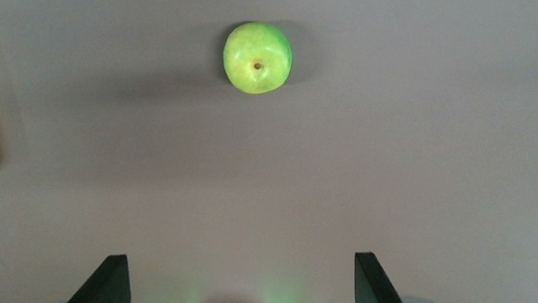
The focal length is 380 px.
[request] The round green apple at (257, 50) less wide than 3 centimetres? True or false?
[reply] False
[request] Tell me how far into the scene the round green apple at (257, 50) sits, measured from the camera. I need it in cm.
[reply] Estimated at 41.9 centimetres.
